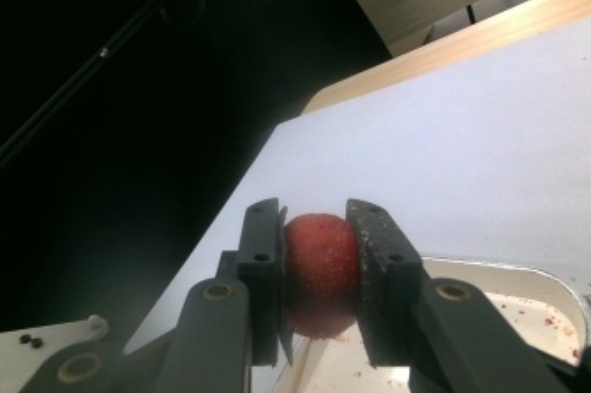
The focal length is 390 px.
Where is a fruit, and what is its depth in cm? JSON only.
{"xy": [318, 233], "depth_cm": 9.7}
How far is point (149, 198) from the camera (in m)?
1.09
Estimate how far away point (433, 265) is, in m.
0.22
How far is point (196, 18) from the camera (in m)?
1.13
